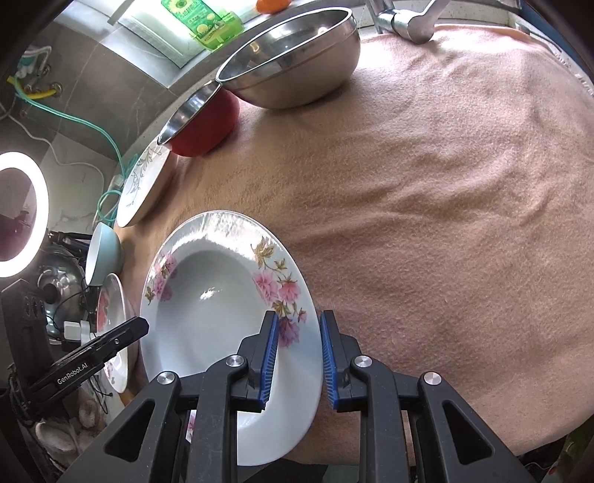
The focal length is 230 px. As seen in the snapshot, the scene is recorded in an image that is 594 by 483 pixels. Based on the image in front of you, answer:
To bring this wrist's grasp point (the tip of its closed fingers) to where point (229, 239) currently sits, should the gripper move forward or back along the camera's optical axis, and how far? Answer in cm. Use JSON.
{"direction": "forward", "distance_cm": 2.4}

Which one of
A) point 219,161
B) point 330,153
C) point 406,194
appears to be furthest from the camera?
point 219,161

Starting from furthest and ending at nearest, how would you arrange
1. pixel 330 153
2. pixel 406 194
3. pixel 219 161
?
1. pixel 219 161
2. pixel 330 153
3. pixel 406 194

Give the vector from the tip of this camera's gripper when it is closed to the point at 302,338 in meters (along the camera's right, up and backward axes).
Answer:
(0.001, -0.005, 0.014)

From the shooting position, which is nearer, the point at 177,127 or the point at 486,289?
the point at 486,289

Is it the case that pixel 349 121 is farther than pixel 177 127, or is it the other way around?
pixel 177 127

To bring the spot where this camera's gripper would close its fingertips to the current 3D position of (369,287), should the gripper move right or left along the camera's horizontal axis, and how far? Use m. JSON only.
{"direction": "right", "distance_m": 0.041}

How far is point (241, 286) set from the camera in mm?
159

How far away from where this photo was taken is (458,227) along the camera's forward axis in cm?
11.3

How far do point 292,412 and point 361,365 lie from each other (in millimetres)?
63

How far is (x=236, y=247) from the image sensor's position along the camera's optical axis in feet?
0.491

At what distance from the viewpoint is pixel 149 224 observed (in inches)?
10.99

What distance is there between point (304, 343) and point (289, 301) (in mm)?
25

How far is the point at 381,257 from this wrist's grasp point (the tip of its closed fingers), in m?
0.061

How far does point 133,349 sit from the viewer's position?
0.220 metres

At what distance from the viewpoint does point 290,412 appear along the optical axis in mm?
108

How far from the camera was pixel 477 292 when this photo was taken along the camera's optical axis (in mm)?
99

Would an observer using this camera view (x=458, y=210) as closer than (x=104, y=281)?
Yes

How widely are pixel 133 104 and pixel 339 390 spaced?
2.193 feet

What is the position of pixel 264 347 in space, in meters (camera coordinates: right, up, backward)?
(-0.014, -0.036, -0.089)

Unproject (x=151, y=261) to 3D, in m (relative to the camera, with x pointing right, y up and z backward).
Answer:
(-0.192, -0.003, -0.256)

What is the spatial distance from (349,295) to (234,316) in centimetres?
8.6

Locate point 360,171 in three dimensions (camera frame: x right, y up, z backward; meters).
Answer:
(0.044, 0.061, -0.150)

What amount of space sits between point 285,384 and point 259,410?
5.4 cm

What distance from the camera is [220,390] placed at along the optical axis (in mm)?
62

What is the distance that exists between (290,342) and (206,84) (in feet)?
1.025

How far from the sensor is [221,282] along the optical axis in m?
0.171
